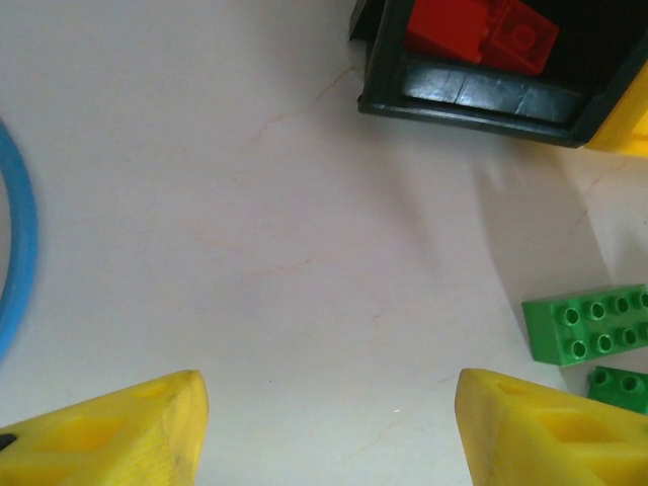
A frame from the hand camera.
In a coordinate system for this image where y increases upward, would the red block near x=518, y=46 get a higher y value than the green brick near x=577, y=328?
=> Yes.
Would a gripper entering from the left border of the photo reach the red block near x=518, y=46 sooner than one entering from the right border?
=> No.
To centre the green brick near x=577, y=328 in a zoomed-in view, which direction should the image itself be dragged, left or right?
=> Left.
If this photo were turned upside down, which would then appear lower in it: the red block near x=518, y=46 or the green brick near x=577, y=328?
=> The red block.
